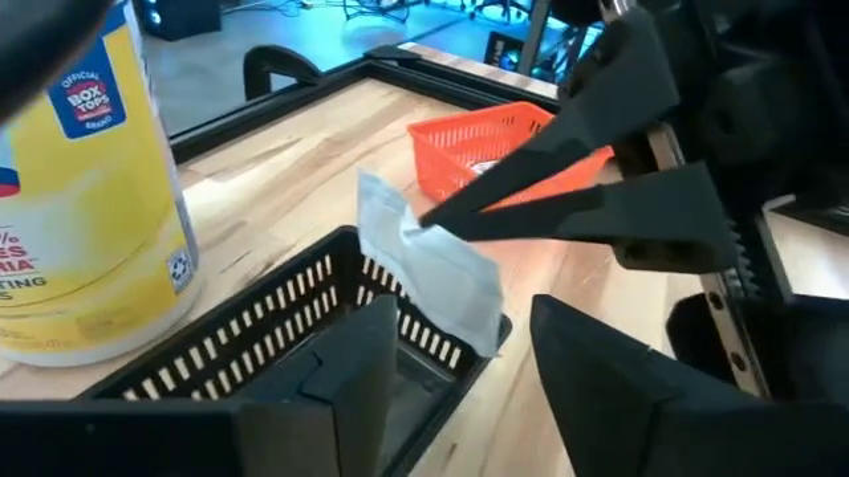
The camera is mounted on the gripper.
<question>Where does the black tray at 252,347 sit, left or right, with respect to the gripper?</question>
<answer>left</answer>
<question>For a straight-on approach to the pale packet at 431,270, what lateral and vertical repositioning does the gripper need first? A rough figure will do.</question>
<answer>left by 0.01 m / up by 0.00 m</answer>
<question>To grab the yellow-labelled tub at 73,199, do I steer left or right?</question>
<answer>left</answer>
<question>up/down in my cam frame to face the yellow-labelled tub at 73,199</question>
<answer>up</answer>
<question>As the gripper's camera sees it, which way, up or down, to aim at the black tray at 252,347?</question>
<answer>down</answer>
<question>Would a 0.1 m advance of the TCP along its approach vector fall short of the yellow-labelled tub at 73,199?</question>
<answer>no</answer>
